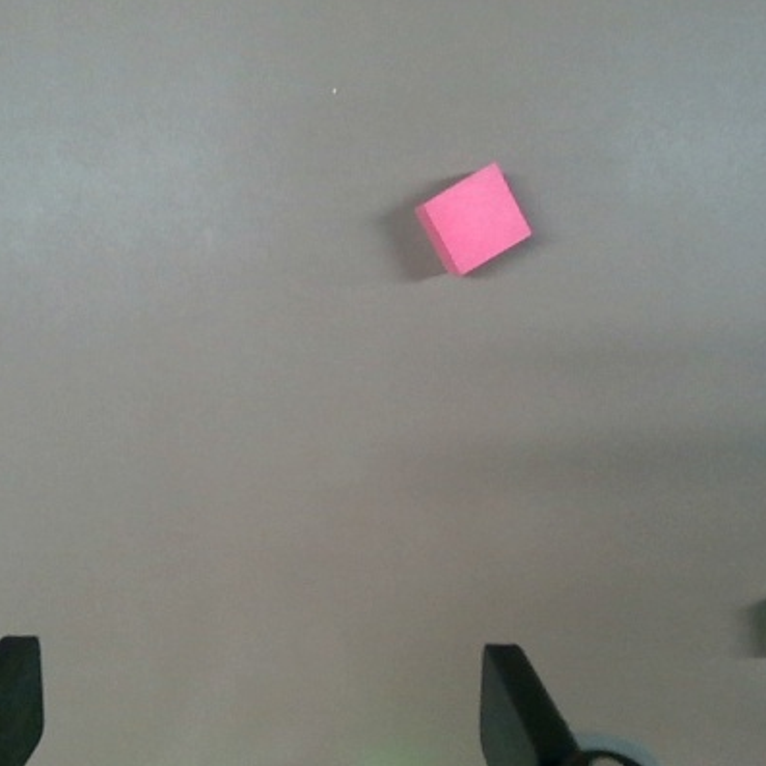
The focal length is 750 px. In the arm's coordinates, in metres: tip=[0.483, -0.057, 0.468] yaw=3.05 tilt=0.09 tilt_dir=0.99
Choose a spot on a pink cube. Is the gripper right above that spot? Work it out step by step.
Pink cube: at (471, 222)
Where the gripper would land: (320, 384)
Gap right in the image ≈ 0.115 m
Gap up in the image ≈ 0.126 m
Image right, in the arm's axes = (cos(yaw), sin(yaw)) = (cos(3.05), sin(3.05)) = (-0.996, 0.091)
Image up, in the arm's axes = (-sin(yaw), cos(yaw)) = (-0.091, -0.996)
Move = gap right × image right + gap up × image up = 0.115 × (-0.996, 0.091) + 0.126 × (-0.091, -0.996) = (-0.126, -0.115) m
Goal = tip + move = (0.483, -0.057) + (-0.126, -0.115) = (0.357, -0.172) m
Distance to move = √((-0.126)² + (-0.115)²) = 0.171 m
Lined up (within 0.02 m)? 0.171 ≥ 0.02, so no
